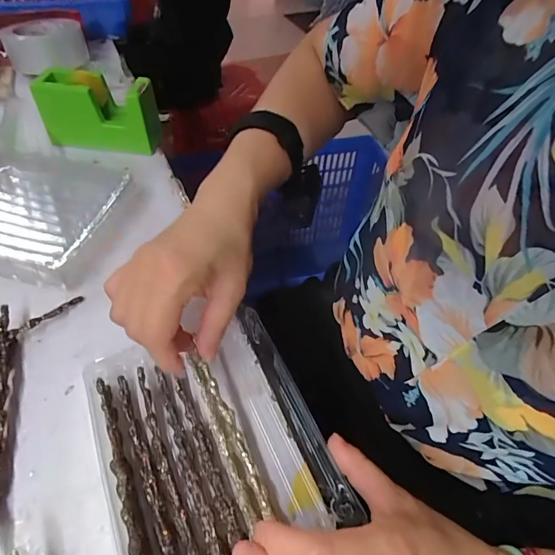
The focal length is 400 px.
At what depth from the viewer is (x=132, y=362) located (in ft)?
1.026

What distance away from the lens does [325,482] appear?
0.915ft

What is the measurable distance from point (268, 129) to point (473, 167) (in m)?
0.183

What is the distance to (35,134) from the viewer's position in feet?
1.629

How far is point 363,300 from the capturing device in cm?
30.9

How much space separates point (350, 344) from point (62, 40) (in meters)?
0.616

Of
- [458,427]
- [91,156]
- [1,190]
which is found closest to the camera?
[458,427]

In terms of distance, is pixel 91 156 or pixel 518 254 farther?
pixel 91 156

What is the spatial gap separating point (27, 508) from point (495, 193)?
1.116ft

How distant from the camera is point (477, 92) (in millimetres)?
217

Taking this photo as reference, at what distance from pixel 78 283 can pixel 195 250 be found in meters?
0.168

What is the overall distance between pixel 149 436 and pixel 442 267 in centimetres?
22.9

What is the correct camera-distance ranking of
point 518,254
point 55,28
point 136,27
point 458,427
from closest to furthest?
point 518,254 < point 458,427 < point 55,28 < point 136,27

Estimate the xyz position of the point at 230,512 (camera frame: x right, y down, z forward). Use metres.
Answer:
(-0.030, 0.151, 0.257)

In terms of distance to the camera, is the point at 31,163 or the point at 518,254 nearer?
the point at 518,254

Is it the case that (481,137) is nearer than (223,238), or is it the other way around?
(481,137)

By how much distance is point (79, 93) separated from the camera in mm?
450

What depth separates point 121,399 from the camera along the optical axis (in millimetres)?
299

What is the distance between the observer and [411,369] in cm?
29.6

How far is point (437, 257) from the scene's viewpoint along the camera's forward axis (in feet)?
0.767

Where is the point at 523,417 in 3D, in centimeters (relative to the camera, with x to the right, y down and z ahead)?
(12.8, 7.3, 20.9)

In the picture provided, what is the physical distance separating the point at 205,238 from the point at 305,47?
0.792 feet

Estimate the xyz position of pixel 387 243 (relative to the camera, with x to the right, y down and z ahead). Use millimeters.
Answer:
(71, -22, 257)
